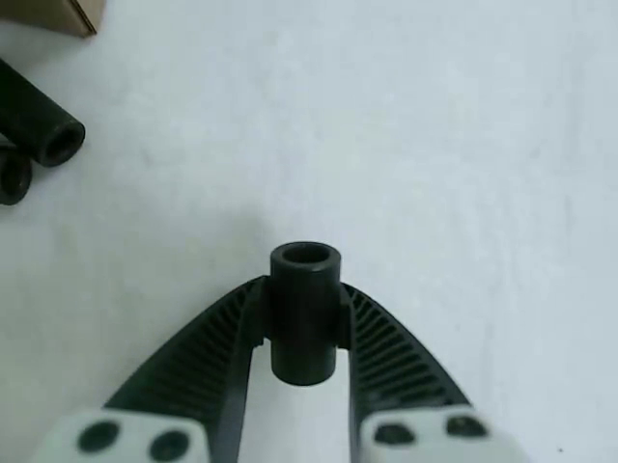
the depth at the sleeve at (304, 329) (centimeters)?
~11.7 centimetres
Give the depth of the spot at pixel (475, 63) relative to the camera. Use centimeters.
~16.6 centimetres
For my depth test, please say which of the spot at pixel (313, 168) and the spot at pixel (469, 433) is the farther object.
the spot at pixel (313, 168)
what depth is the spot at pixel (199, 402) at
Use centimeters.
~8.2 centimetres
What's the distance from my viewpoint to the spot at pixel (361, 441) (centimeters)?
~7.3 centimetres
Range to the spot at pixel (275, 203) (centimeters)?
~15.2 centimetres
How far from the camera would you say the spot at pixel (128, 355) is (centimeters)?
~14.0 centimetres
